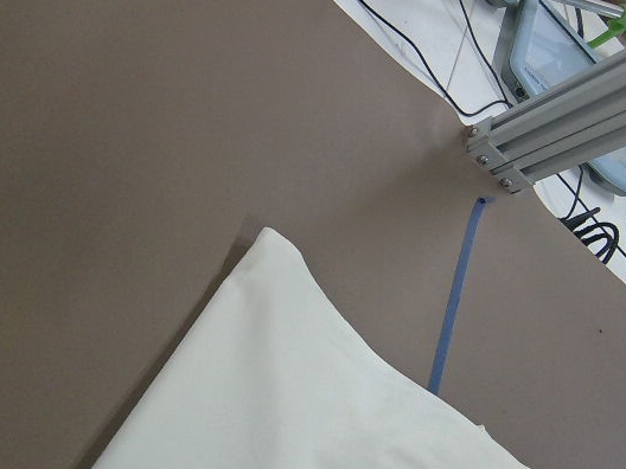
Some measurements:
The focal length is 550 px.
Could you estimate how far point (334, 448) is from the camera in centimetres? -> approximately 32.0 cm
Point (281, 114): less than 20 cm from camera? Write 1 for yes and 0 for no. -> 0
How far away from the viewer does point (518, 291) sit in centimetres? -> approximately 47.3 cm
